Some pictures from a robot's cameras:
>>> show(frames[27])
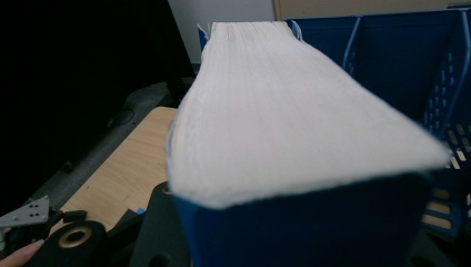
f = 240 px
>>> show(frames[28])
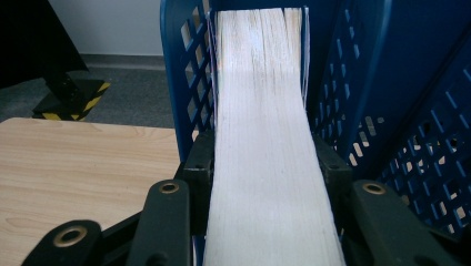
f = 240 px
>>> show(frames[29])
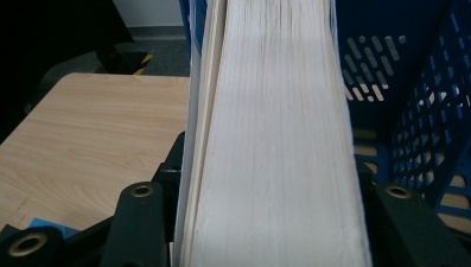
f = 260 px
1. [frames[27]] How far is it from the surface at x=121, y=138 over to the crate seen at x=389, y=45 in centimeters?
167.5 centimeters
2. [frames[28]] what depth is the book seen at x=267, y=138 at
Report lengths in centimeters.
8.7 centimeters
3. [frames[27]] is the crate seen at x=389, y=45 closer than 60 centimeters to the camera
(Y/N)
Y
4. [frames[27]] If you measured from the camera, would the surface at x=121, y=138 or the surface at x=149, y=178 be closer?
The surface at x=149, y=178
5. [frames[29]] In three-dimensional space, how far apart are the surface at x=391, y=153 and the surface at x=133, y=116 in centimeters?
38.1 centimeters
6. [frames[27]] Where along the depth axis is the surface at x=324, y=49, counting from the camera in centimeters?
29.2 centimeters
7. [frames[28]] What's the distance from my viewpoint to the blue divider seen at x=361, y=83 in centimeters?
10.1 centimeters
